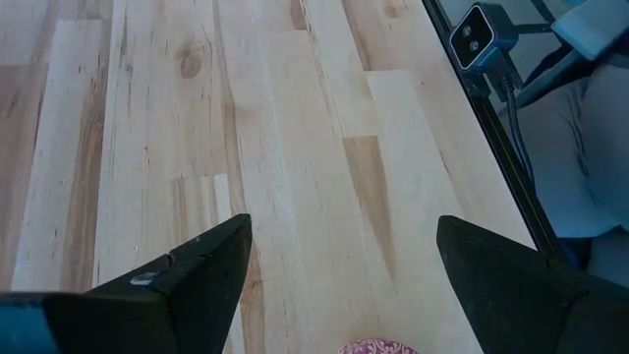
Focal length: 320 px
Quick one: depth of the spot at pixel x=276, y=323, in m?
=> Approximately 0.20 m
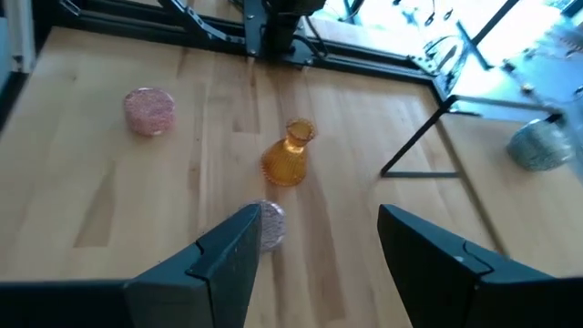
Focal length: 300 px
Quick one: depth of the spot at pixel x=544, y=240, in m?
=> Approximately 0.31 m
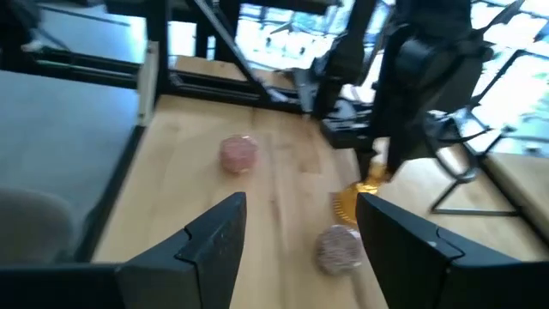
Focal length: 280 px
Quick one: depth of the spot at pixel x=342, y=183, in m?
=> Approximately 0.50 m
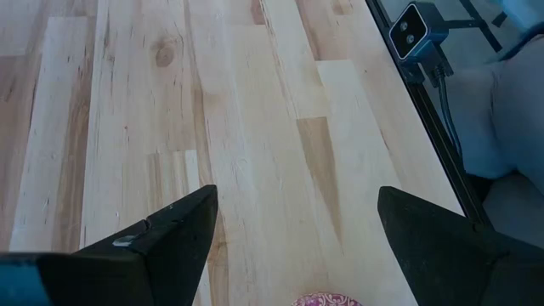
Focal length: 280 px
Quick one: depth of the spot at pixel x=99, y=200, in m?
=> Approximately 0.21 m
